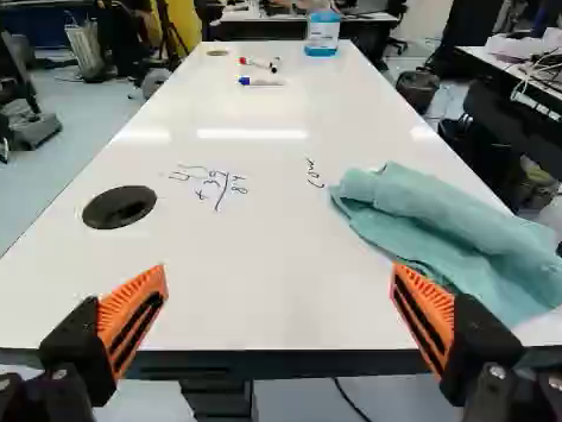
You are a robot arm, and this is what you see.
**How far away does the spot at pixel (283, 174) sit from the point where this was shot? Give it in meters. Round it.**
0.43 meters.

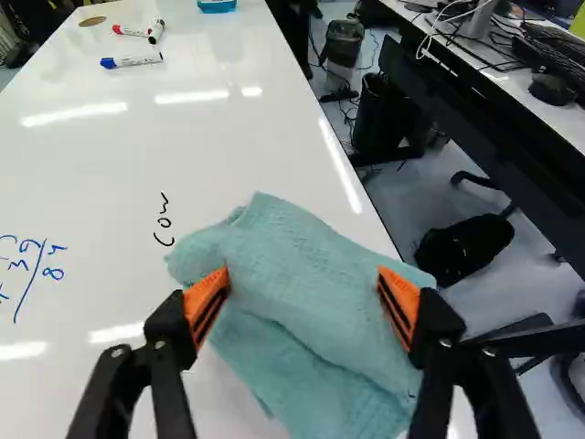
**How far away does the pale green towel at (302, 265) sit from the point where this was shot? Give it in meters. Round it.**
0.18 meters.

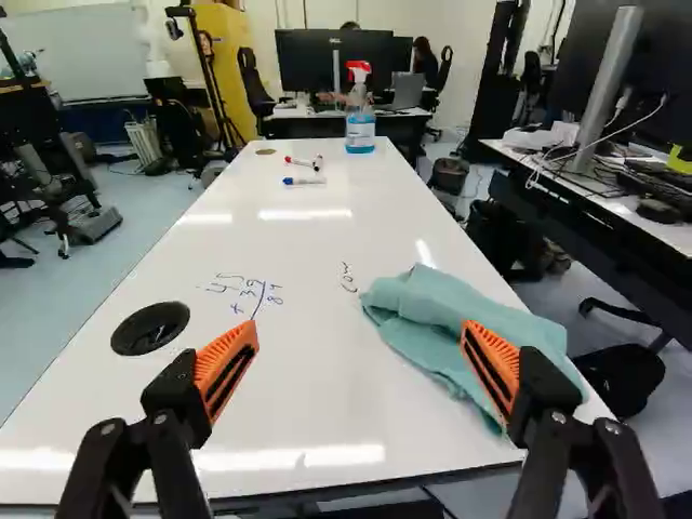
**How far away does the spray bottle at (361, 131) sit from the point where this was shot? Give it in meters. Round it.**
0.91 meters.

